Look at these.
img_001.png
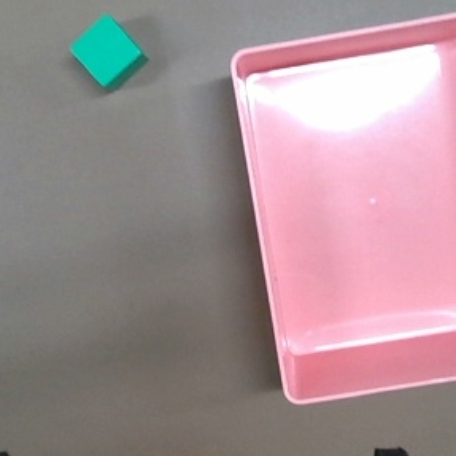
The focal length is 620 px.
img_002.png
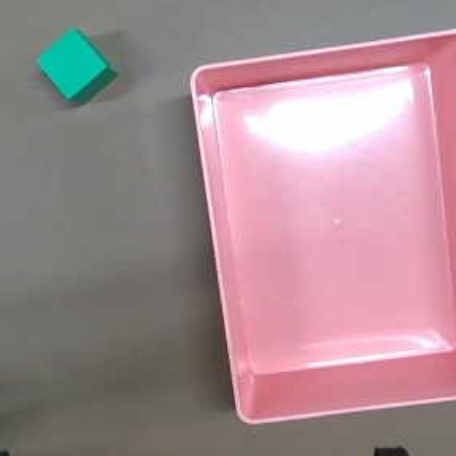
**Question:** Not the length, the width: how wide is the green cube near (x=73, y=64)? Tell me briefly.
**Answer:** The true width of the green cube near (x=73, y=64) is 6.1 centimetres.

